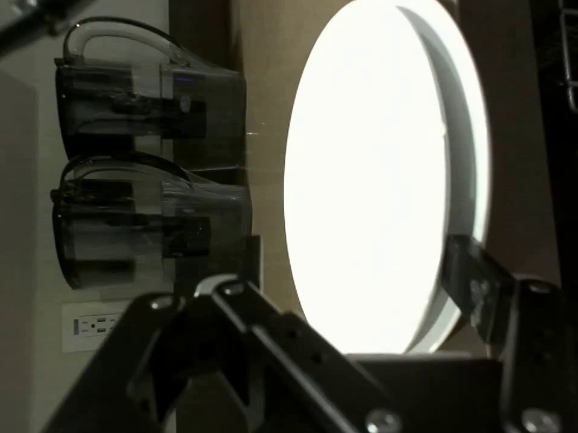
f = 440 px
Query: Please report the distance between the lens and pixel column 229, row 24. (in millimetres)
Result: 799 mm.
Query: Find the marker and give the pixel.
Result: Marker not found.
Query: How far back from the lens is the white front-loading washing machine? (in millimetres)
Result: Not in frame.
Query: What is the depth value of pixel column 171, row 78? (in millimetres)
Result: 644 mm.
